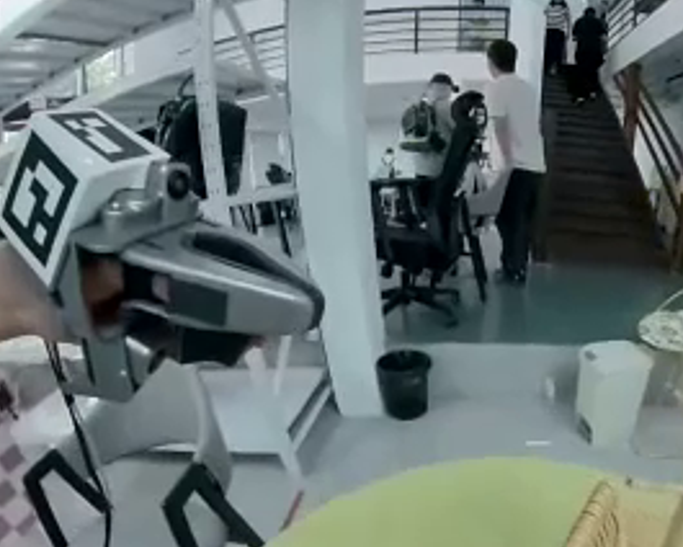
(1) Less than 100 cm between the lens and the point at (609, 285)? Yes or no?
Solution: no
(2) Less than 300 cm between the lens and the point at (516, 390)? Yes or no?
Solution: yes
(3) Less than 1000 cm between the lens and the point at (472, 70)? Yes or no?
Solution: yes
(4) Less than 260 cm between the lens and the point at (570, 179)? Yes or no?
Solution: no
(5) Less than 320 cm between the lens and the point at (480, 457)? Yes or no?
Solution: yes
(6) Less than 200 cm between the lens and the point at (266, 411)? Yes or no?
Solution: yes
